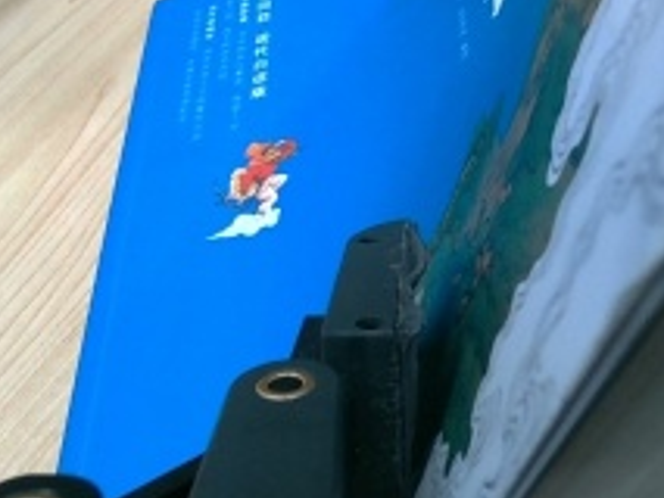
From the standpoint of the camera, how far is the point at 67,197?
25.9 centimetres

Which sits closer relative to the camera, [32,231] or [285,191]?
[285,191]

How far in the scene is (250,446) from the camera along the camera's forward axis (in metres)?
0.068

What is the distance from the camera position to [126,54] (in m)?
0.306

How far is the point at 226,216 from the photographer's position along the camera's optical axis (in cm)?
18.5

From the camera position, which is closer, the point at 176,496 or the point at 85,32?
the point at 176,496

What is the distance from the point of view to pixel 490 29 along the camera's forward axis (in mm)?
165

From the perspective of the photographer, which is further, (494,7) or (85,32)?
(85,32)

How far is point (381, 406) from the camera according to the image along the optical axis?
0.085m

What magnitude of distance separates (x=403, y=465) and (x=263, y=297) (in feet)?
0.275

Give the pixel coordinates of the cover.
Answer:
(250,126)

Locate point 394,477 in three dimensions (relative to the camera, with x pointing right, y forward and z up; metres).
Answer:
(0.008, 0.086, -0.030)

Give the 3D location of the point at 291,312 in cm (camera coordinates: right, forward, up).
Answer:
(-0.9, 15.8, -1.5)

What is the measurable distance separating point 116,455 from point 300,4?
15.1 cm

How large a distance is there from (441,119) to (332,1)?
0.074m

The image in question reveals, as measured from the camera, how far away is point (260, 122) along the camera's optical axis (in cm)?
20.2

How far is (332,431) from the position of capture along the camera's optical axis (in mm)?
69

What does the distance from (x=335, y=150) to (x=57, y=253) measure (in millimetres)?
111
